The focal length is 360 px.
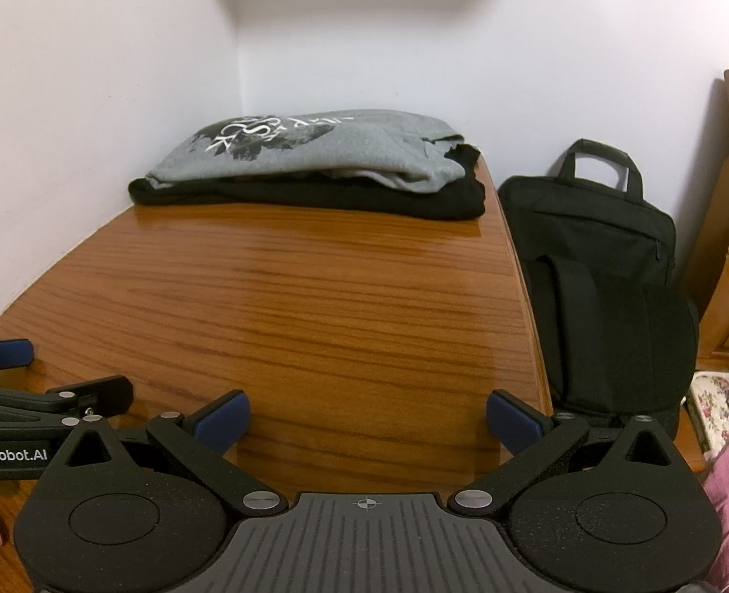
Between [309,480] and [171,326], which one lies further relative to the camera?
[171,326]

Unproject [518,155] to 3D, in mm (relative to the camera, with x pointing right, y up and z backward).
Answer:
(203, 189, -420)

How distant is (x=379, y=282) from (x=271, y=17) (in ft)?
1.51

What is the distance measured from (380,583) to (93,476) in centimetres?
6.1

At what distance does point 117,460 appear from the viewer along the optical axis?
0.196ft

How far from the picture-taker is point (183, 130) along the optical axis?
0.37m

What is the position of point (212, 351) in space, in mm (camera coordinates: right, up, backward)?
(-67, -23, -147)

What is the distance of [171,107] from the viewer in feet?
1.13

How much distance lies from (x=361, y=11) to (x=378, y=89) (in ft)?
0.38

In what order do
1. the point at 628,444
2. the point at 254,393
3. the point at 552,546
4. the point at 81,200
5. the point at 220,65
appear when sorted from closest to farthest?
the point at 552,546 < the point at 628,444 < the point at 254,393 < the point at 81,200 < the point at 220,65

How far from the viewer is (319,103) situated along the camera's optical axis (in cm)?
44.7

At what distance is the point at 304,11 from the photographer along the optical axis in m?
0.37

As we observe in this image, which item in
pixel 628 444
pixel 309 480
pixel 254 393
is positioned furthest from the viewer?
pixel 254 393

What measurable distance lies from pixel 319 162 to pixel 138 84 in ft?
0.84

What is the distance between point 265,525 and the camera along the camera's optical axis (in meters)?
0.05

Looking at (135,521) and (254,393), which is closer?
(135,521)

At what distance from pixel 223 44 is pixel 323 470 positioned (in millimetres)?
518

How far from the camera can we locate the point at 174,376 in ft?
0.45

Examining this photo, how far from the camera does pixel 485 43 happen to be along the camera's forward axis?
348 mm

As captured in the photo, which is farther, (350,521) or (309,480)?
(309,480)

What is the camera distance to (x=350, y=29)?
376 mm

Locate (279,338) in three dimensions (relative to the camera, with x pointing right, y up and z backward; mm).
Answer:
(-37, -18, -153)

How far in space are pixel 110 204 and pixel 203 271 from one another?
0.724 feet
